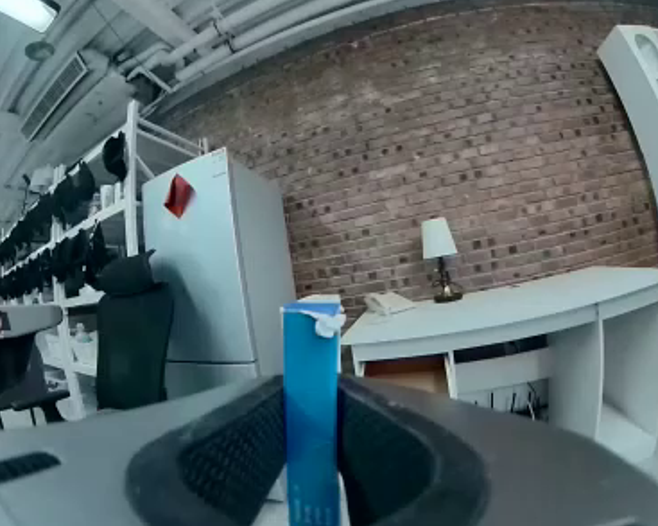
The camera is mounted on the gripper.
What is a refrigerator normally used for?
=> It is used to keep food and drinks cold.
Depth ordering question: the slim blue-and-white box at (312,372) in front of the spot at (296,236) relative to the camera? (Y/N)
=> Y
Guess how far the spot at (380,35) is from the lens.
=> around 4.4 feet
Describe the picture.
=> A gripper holds a slim blue box upright in a room with a brick wall, a tall fridge, a white desk with a small lamp, a dark chair and shelves of black items.
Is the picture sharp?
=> No, it looks somewhat soft and blurry, especially in the finer details.
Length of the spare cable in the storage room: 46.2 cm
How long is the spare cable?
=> The spare cable is 46.2 cm long.
